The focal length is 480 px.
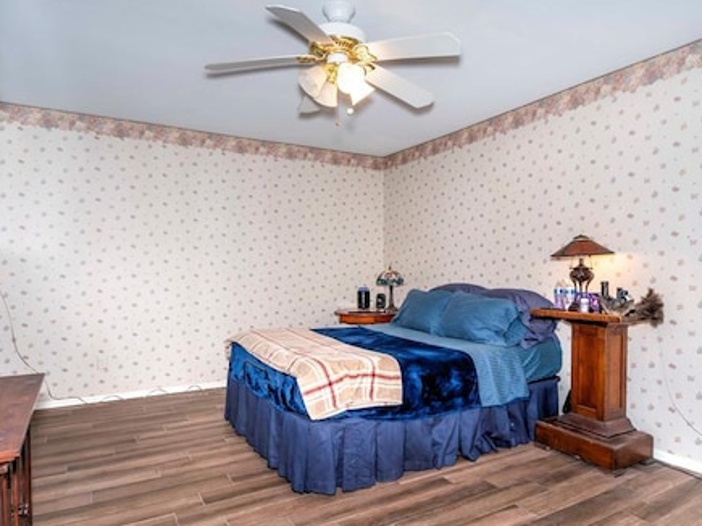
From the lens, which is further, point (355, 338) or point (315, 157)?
point (315, 157)

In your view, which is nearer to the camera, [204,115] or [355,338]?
[355,338]

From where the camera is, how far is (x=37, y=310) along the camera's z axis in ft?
14.2

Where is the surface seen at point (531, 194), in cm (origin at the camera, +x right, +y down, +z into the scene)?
(151, -57, 394)

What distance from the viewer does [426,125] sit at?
4587 mm

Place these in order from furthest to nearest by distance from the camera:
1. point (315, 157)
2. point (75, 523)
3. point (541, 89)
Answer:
1. point (315, 157)
2. point (541, 89)
3. point (75, 523)

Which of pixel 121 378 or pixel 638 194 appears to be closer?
pixel 638 194

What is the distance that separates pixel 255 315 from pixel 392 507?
310 cm

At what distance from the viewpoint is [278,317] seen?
5.32 metres

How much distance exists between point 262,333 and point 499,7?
270 cm

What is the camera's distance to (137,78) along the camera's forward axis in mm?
3639

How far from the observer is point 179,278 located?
4.86 metres

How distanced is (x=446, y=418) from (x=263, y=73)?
265 centimetres

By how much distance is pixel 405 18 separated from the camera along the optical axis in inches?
105

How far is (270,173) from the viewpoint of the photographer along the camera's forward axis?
5285mm

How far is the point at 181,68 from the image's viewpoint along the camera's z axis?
3.45 m

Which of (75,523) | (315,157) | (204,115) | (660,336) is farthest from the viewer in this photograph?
(315,157)

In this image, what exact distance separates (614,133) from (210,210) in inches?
146

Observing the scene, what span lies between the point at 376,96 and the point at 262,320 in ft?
8.67

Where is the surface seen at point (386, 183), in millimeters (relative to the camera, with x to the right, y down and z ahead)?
(449, -965, 5899)

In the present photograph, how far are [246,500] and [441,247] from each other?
10.5ft

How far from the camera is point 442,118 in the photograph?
14.4 ft

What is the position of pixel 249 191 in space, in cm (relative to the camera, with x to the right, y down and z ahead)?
(-105, -74, 518)
